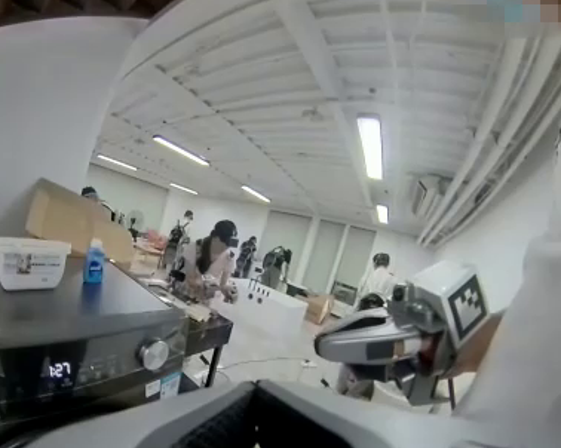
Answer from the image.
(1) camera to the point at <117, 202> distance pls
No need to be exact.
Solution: That's 491 centimeters.
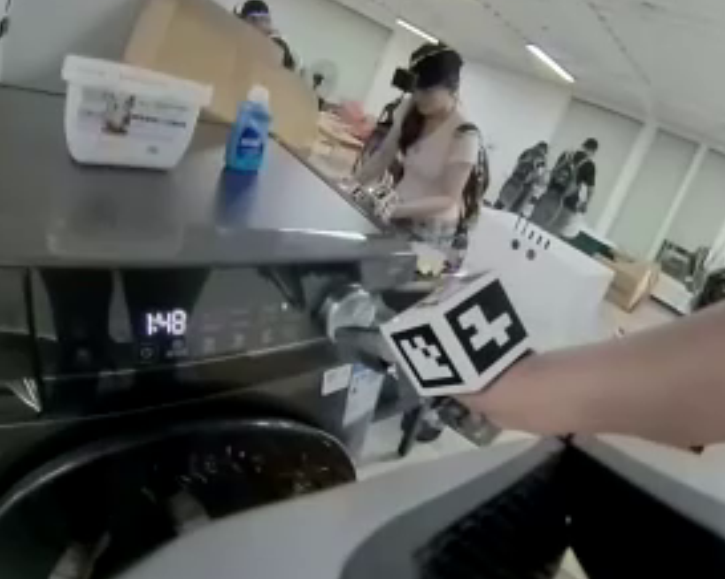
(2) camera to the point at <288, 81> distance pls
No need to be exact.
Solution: That's 116 centimeters.
